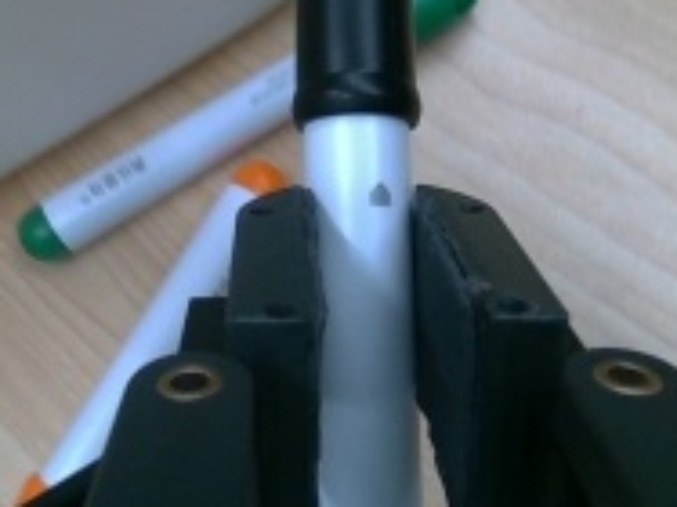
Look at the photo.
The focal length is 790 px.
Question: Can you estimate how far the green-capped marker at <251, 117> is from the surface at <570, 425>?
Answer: Around 13.8 cm

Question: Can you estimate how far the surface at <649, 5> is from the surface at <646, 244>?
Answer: Around 6.7 cm

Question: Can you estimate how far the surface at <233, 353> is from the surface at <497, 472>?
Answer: Around 2.8 cm

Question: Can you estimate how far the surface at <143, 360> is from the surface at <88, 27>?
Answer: Around 7.5 cm

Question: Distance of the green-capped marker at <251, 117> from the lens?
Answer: Around 19.4 cm

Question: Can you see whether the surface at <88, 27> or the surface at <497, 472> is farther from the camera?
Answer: The surface at <88, 27>

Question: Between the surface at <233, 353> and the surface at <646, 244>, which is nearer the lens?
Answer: The surface at <233, 353>

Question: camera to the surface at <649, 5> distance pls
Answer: Around 21.2 cm

